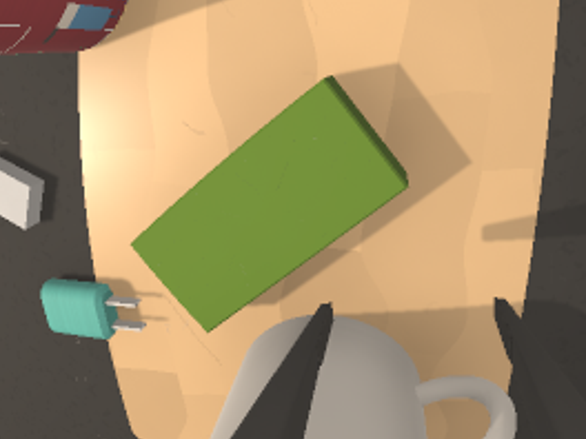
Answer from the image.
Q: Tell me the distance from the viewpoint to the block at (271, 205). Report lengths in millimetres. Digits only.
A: 180
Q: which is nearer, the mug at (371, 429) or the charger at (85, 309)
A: mug
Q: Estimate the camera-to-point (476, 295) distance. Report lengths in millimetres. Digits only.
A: 204
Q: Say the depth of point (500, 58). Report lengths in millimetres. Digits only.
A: 171
